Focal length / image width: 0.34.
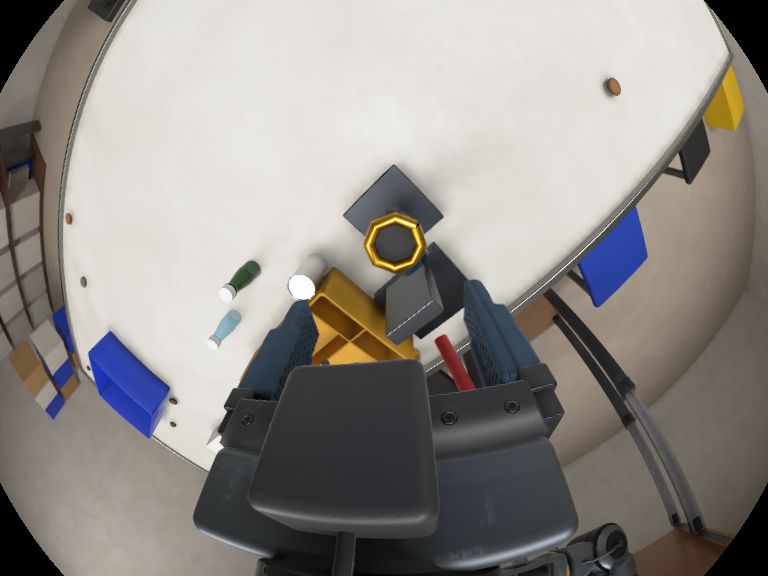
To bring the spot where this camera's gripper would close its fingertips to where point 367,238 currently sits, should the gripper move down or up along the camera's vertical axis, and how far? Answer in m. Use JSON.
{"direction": "up", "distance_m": 0.075}

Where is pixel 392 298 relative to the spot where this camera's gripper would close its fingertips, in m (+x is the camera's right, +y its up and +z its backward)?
(0.014, -0.006, -0.330)

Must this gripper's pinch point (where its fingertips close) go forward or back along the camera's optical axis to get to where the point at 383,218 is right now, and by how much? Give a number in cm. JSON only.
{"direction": "forward", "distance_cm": 15.2}

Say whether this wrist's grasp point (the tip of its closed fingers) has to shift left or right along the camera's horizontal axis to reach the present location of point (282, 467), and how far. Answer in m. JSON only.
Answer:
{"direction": "left", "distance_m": 0.019}

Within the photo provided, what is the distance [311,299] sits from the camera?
0.480 m

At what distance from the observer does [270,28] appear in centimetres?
30.1

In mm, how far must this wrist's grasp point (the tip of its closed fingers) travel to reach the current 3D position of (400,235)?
191

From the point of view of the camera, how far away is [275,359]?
0.108 metres

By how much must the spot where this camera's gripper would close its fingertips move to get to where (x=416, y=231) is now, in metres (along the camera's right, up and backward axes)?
(0.038, 0.083, -0.156)

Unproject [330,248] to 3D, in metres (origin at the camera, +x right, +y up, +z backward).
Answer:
(-0.114, 0.084, -0.540)

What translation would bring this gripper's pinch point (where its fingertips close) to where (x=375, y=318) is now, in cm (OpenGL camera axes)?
(-2.0, -5.0, -38.1)

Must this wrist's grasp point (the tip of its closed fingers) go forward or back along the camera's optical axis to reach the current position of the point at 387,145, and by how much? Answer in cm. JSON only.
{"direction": "forward", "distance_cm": 28.0}

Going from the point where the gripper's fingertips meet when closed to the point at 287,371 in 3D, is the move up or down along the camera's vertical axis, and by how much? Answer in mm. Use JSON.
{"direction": "down", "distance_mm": 27}

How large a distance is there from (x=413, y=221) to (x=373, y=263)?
75 mm

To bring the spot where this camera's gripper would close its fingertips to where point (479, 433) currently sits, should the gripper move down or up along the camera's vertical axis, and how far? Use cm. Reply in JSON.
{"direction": "down", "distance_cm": 2.3}

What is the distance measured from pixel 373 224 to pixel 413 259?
68 mm

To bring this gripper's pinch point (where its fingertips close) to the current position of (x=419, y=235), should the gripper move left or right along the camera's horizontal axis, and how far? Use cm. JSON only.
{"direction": "right", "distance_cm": 4.2}

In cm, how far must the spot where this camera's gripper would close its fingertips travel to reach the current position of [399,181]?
35.8

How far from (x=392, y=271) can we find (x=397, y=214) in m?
0.076

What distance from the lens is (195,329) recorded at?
0.671 metres
